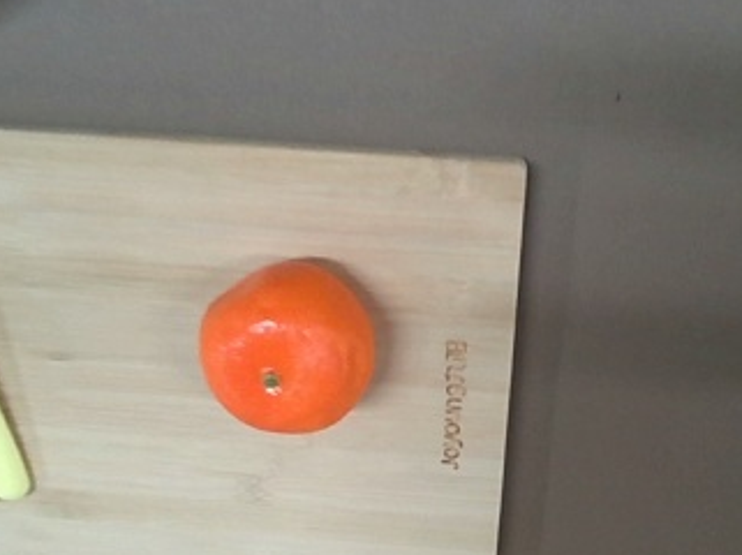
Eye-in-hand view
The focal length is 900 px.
Operator: Pushing the matt wooden board at (105, 241) leftward: does that bring it nearer the image centre?
A. no
B. yes
Robot: A. no
Operator: Scanned at equal distance, which of the matt wooden board at (105, 241) or the orange at (290, 334) would fill more pixels of a time-of-flight sensor's image?
A. the orange
B. the matt wooden board
Robot: B. the matt wooden board
